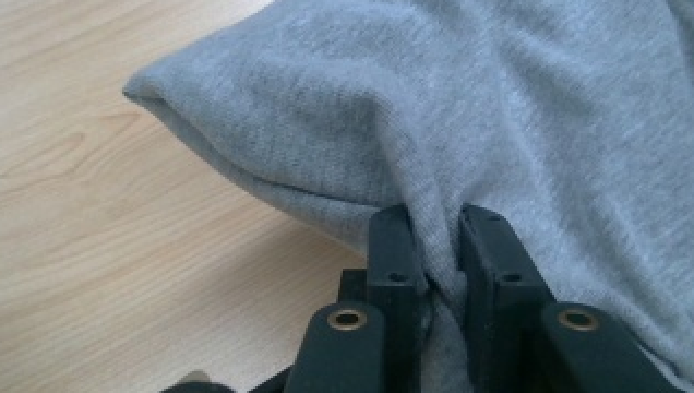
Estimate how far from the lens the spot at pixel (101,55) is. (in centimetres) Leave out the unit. 25.8
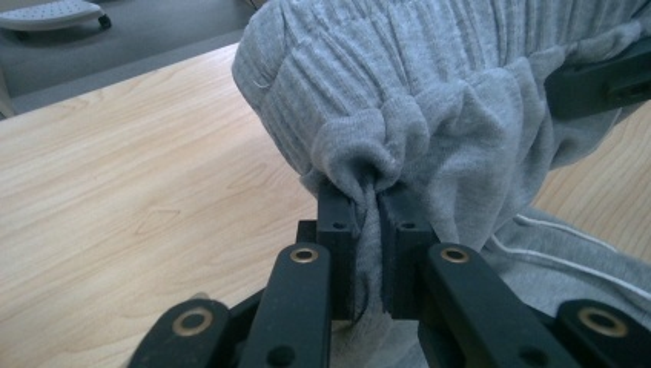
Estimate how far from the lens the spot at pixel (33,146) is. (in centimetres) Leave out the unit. 27.6
